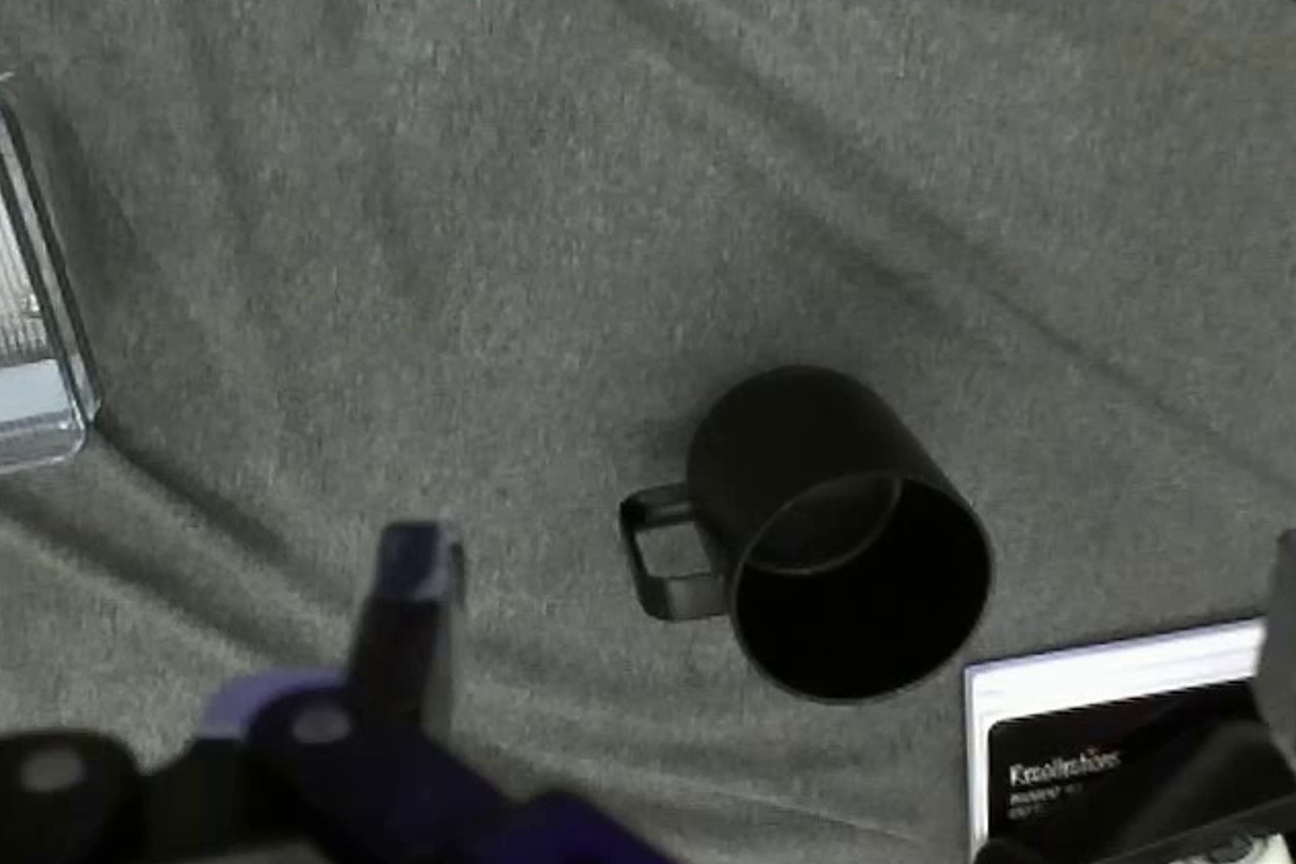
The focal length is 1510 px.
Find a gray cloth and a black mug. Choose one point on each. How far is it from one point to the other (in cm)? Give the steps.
Gray cloth: at (645, 37), depth ~ 48.6 cm
Black mug: at (847, 534), depth ~ 52.6 cm
Gap in the image plane ~ 17.8 cm
Depth gap = 52.6 - 48.6 = 4.0 cm
Straight-line distance = sqrt(gap in the image plane**2 + depth gap**2) = sqrt(17.8**2 + 4.0**2) = 18.2 cm
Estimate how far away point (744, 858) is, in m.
0.630
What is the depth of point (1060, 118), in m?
0.511
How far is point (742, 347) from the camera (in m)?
0.535
